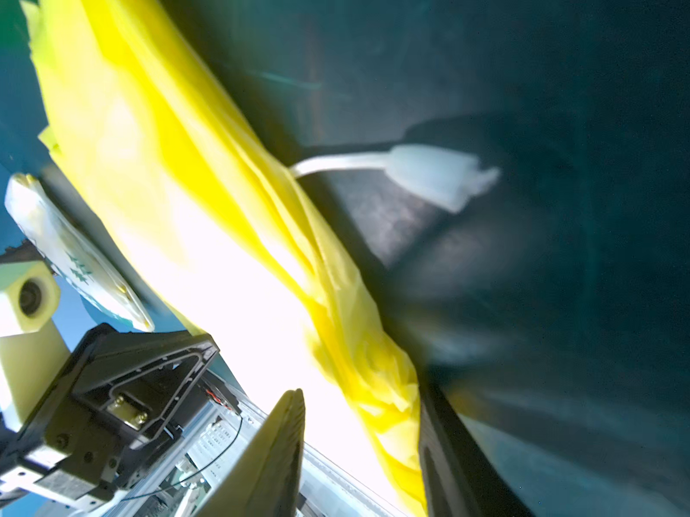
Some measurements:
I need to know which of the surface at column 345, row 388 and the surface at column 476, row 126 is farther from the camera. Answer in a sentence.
Comparing the surface at column 345, row 388 with the surface at column 476, row 126, the object at greater depth is the surface at column 345, row 388.
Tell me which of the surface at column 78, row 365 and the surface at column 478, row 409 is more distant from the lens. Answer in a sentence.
For the surface at column 78, row 365 versus the surface at column 478, row 409, the deeper object is the surface at column 78, row 365.
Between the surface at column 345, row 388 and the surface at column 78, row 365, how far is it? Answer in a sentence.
The direct distance between the surface at column 78, row 365 and the surface at column 345, row 388 works out to 191 mm.
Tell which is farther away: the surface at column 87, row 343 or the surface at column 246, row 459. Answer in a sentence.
Between the surface at column 87, row 343 and the surface at column 246, row 459, the greater distance from the camera belongs to the surface at column 87, row 343.
